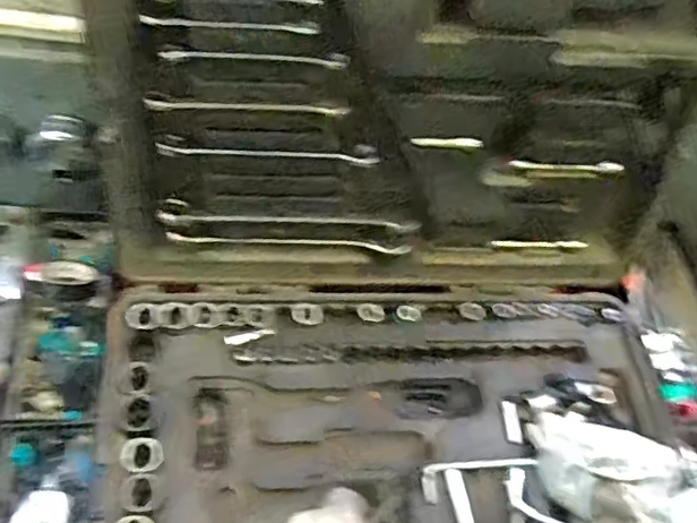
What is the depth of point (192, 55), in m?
0.487
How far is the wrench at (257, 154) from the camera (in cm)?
54.3
